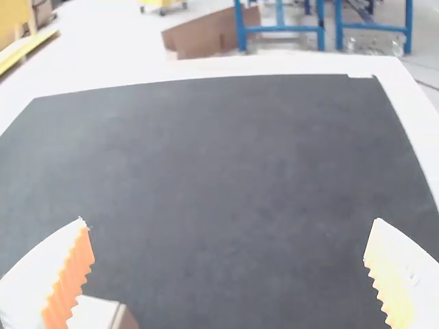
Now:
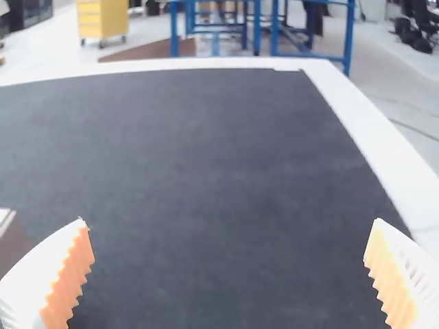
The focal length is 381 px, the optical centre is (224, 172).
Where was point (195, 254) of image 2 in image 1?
[282, 313]
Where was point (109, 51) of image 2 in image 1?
[171, 20]
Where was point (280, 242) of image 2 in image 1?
[353, 299]
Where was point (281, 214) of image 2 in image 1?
[356, 268]
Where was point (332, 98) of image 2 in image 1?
[404, 112]
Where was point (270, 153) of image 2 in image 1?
[349, 194]
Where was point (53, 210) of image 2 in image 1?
[146, 264]
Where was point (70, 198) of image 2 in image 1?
[162, 249]
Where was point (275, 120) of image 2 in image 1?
[352, 149]
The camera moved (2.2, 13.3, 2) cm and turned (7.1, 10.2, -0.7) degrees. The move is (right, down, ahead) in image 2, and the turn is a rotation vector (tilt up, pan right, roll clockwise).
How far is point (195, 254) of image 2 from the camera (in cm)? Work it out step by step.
Match in image 1: (282, 313)
Lens distortion: too large to triangulate
Depth ≈ 37.1 cm
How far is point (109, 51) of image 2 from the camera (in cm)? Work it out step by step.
Match in image 1: (171, 20)
Lens distortion: too large to triangulate
Depth ≈ 423.3 cm
